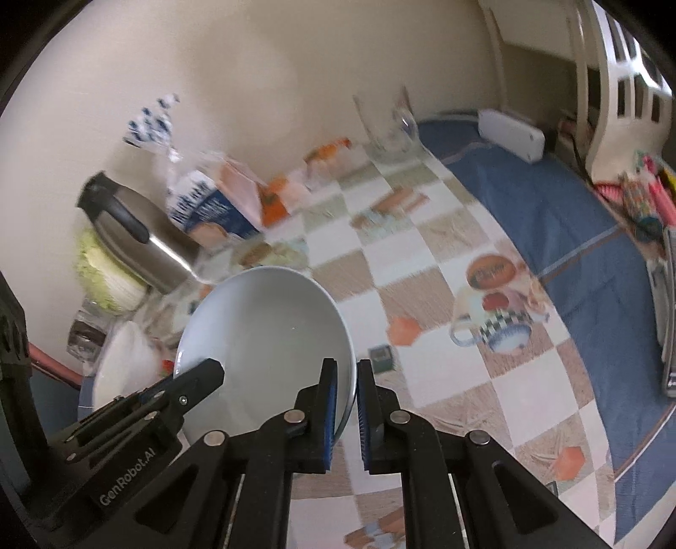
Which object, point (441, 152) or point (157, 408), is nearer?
point (157, 408)

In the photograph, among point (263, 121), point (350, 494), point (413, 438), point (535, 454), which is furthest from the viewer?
point (263, 121)

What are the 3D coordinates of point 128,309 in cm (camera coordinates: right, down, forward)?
(-48.7, 2.6, 44.2)

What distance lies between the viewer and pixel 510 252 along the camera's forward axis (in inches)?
8.79

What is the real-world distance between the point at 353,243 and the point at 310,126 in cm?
28.1

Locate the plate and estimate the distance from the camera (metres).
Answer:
(261, 333), 0.153 metres

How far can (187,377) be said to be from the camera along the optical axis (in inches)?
4.85

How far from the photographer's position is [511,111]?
0.346 metres

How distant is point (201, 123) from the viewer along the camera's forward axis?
343 mm

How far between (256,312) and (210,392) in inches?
2.29

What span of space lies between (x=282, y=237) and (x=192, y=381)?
0.909 feet

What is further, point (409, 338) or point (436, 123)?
point (436, 123)

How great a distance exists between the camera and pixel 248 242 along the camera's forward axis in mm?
395

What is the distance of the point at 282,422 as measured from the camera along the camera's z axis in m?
0.073

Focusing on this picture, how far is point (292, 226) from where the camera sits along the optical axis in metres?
0.369

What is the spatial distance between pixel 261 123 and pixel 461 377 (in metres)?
0.492

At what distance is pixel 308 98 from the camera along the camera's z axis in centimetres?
35.8

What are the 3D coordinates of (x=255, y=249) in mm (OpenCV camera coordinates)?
(-133, -74, 377)
